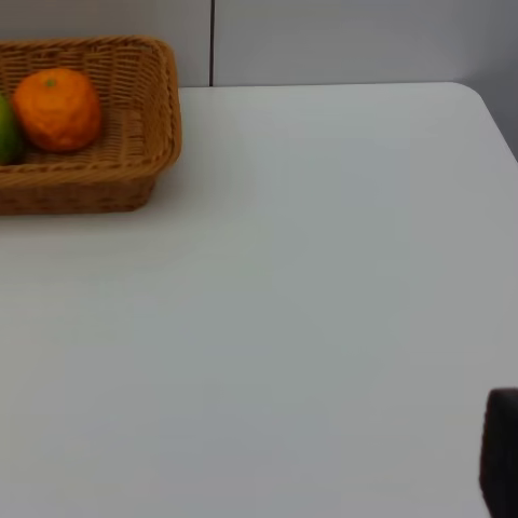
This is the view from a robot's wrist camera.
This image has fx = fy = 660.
Distance from the fingertips to the orange-tan basket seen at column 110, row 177: 37.3cm.
